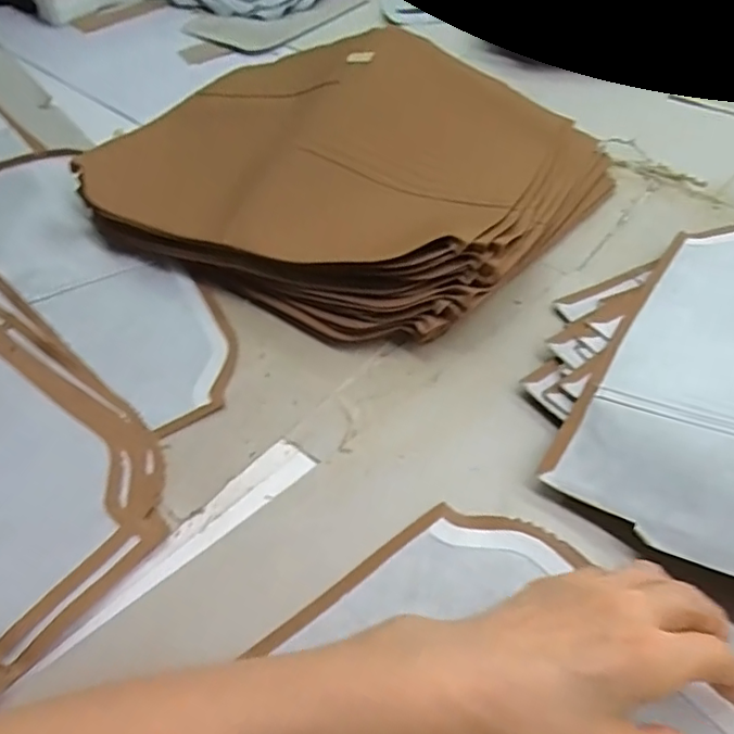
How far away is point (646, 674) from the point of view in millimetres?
243

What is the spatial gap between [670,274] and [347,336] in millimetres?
252

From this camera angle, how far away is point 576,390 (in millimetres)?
428

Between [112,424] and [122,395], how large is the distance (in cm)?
4.3

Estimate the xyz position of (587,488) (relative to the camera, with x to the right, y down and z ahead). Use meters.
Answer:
(0.131, 0.072, 0.377)

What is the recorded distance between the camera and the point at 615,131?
65.1cm

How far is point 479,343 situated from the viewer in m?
0.484

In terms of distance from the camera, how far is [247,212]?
0.537 metres

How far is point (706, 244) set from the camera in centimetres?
51.0

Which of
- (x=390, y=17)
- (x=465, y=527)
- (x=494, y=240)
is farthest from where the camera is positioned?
(x=390, y=17)

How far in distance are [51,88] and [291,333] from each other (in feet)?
1.908

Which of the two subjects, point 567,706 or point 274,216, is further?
point 274,216

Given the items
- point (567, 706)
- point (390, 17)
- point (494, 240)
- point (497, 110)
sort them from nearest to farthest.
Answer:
1. point (567, 706)
2. point (494, 240)
3. point (497, 110)
4. point (390, 17)

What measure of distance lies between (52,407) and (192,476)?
11.7cm

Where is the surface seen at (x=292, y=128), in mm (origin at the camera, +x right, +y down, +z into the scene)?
(-71, -226, 604)

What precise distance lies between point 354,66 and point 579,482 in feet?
1.533

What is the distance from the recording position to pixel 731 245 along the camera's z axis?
1.640ft

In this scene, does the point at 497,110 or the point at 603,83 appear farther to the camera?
the point at 603,83

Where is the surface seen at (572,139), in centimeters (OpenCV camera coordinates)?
(20.2, -22.4, 62.6)

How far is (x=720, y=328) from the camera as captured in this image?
437mm

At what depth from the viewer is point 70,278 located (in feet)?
1.855

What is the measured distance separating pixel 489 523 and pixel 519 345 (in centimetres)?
15.1
